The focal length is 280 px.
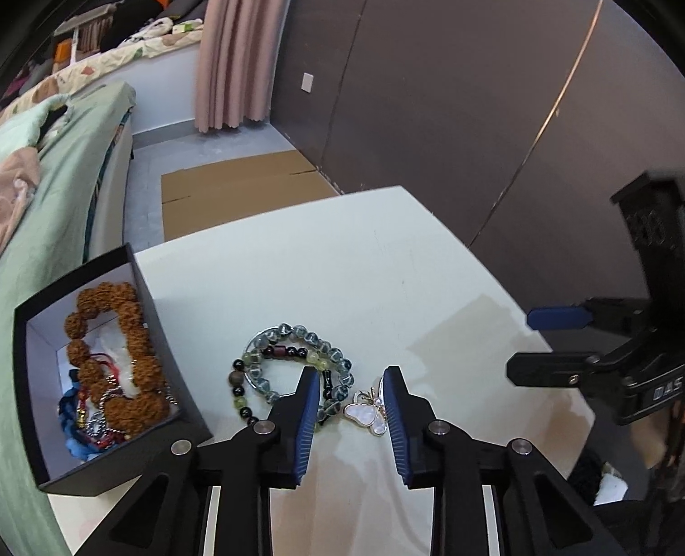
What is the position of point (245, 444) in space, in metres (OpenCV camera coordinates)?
(-0.028, 0.047, 0.067)

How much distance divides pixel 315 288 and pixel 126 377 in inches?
5.88

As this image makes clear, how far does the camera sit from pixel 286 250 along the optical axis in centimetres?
23.4

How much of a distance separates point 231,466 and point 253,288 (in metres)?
0.156

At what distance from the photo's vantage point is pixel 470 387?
18.3 centimetres

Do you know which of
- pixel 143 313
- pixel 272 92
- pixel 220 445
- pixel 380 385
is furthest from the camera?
pixel 272 92

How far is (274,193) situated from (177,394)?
1019 mm

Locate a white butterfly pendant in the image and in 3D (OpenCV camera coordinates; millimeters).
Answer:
(368, 414), at (16, 84, 158)

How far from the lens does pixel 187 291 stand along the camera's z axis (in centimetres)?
18.8

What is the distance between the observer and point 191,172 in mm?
1042

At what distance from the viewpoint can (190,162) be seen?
3.579 ft

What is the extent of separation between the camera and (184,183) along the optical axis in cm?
98.3

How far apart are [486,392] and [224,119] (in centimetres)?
162.6

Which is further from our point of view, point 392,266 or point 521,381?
point 392,266

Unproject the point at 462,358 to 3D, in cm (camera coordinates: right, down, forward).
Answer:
(9.4, 6.2, 19.8)

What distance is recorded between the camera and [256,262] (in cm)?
21.9

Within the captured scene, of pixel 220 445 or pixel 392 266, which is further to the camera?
pixel 392 266

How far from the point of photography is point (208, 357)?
161 millimetres

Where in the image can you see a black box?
(100, 373)

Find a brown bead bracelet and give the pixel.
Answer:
[116,350]
